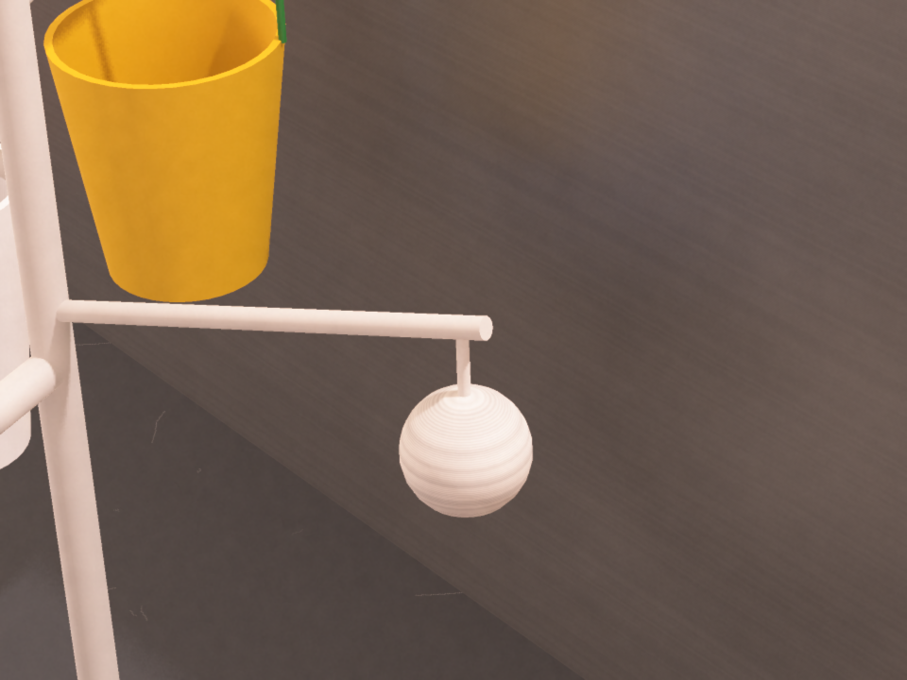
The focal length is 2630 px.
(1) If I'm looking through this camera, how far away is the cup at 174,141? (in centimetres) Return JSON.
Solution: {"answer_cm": 91.9}
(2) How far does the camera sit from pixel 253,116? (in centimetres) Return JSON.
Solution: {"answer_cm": 93.1}
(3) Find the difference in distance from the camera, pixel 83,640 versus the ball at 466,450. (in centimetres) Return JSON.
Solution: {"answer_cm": 15.1}
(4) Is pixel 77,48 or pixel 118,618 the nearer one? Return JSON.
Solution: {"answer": "pixel 77,48"}
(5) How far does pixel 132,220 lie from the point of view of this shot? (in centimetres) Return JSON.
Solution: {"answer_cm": 94.6}
